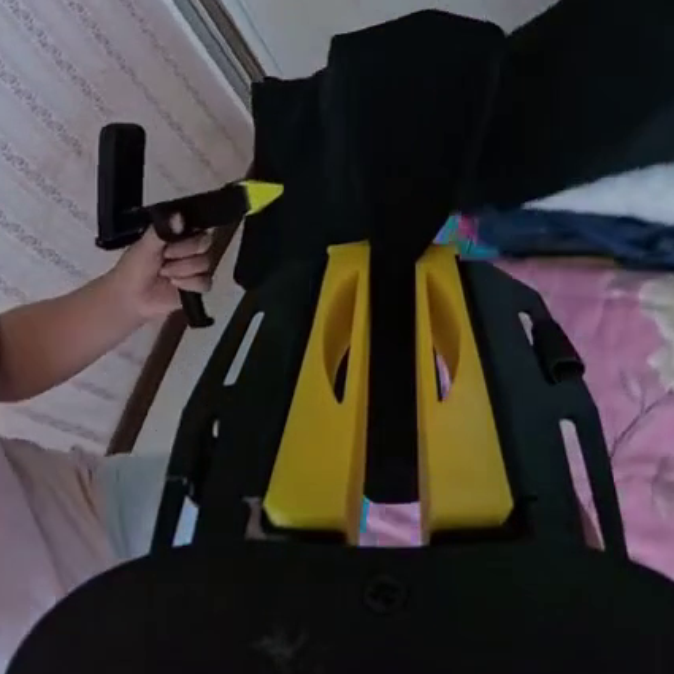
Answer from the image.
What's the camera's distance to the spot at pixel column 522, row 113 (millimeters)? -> 372 millimeters, roughly.
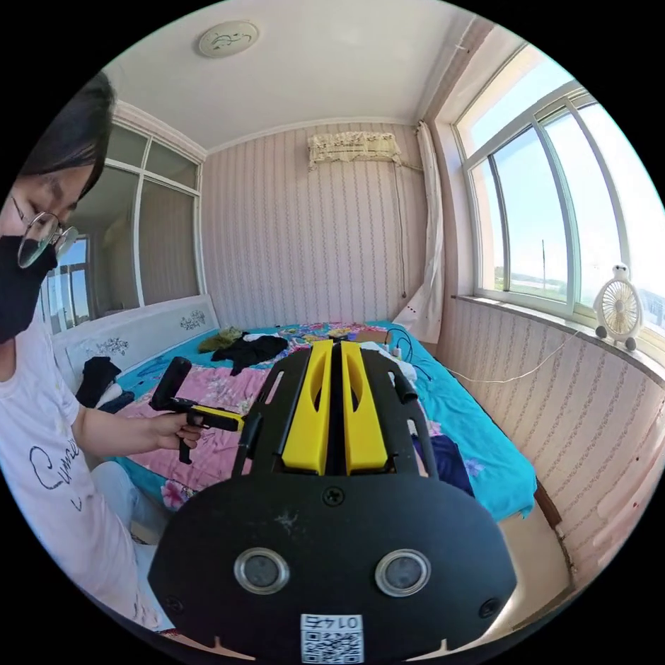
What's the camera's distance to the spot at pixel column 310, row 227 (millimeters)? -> 2004 millimeters, roughly.
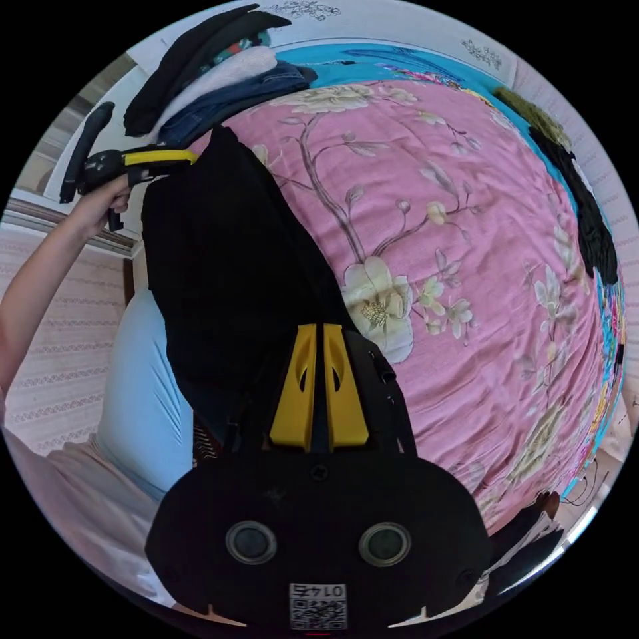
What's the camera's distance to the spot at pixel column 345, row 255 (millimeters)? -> 177 millimeters, roughly.
